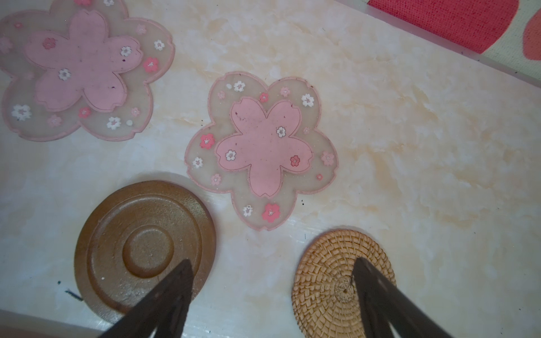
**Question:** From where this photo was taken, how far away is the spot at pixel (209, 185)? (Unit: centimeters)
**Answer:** I'd say 18.4 cm.

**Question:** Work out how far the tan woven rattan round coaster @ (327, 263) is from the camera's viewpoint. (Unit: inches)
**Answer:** The depth is 7.4 in.

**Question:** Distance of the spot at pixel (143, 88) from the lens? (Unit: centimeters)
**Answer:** It's 18.7 cm away.

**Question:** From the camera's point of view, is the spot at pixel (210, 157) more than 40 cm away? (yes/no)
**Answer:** no

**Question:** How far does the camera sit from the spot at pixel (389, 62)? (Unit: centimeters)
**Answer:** Close to 23.4 cm.

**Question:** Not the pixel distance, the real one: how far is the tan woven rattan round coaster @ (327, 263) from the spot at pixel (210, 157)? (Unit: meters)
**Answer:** approx 0.152 m

